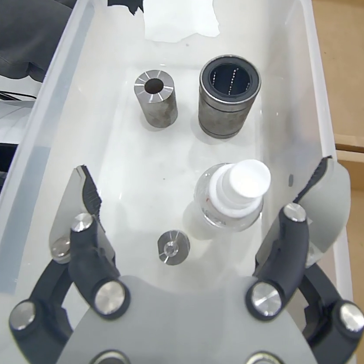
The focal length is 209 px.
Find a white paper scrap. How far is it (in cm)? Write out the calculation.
Location: (181, 19)
Edge pixels: (143, 17), (215, 15)
Apparent size = √((215 - 143)² + (17 - 15)²) = 72 px
Actual size ≈ 7.3 cm
Distance = focal length × actual size / apparent size = 209 × 7.3 / 72 = 21.2 cm
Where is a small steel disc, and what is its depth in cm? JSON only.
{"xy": [172, 247], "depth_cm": 15.6}
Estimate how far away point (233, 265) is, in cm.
19.3
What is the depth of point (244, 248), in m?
0.197
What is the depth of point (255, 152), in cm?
22.8
